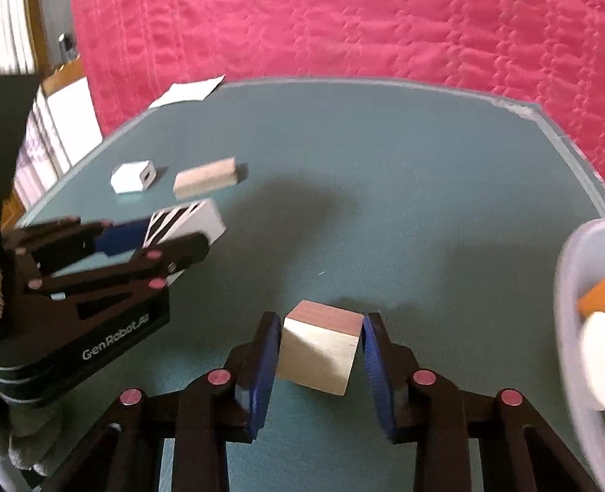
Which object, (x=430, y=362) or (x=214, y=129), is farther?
(x=214, y=129)

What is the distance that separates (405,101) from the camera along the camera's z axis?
38.3cm

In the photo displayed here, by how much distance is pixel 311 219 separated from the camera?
0.222 m

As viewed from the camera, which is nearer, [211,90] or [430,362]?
[430,362]

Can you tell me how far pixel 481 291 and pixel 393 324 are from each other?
62 millimetres

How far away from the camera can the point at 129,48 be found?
57.2 centimetres

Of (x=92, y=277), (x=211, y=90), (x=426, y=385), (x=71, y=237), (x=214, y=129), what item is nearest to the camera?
(x=426, y=385)

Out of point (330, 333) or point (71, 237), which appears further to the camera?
point (71, 237)

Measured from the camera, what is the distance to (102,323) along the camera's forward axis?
81mm

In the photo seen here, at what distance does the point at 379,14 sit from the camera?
0.418 meters

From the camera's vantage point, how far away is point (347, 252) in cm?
19.5

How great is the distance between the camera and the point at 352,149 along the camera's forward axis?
291 mm

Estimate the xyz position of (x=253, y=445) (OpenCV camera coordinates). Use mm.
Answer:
(-24, 93, 117)

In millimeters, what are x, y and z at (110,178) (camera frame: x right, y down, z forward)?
(-250, -85, 323)

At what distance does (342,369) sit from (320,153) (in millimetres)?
228

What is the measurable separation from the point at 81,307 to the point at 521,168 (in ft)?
1.208

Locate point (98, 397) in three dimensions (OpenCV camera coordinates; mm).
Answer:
(-127, 92, 134)

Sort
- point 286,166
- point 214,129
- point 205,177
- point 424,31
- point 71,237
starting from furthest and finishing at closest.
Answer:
point 424,31
point 214,129
point 286,166
point 205,177
point 71,237

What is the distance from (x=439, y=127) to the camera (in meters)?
0.317

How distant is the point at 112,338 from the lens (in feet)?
0.284

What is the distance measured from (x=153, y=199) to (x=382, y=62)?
47.6 centimetres

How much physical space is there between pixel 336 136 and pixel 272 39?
366mm

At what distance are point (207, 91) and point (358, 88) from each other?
0.959ft
